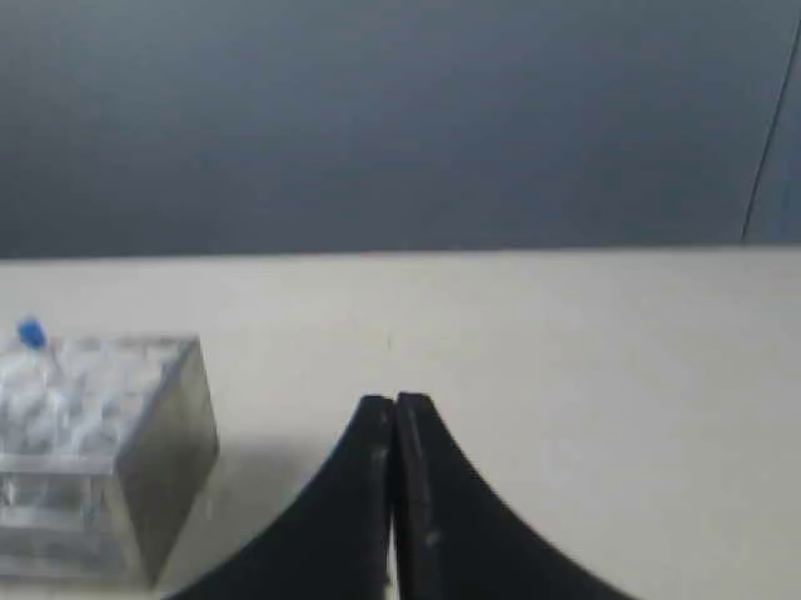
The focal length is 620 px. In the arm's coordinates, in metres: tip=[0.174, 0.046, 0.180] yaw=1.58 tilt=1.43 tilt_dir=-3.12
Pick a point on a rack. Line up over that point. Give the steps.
Rack: at (105, 449)
Where the gripper would land: below the image
Gap right in the image ~ -0.151 m
Gap up in the image ~ 0.135 m
Image right, in the arm's axes = (cos(yaw), sin(yaw)) = (cos(1.58), sin(1.58)) = (-0.009, 1.000)
Image up, in the arm's axes = (-sin(yaw), cos(yaw)) = (-1.000, -0.009)
Move = gap right * image right + gap up * image up = -0.151 * (-0.009, 1.000) + 0.135 * (-1.000, -0.009) = (-0.134, -0.152) m
Target = tip + move = (0.174, 0.046) + (-0.134, -0.152) = (0.040, -0.106) m
Length of the move = sqrt((-0.134)**2 + (-0.152)**2) = 0.203 m
Lined up to begin with (within 0.02 m)? 0.203 >= 0.02, so no
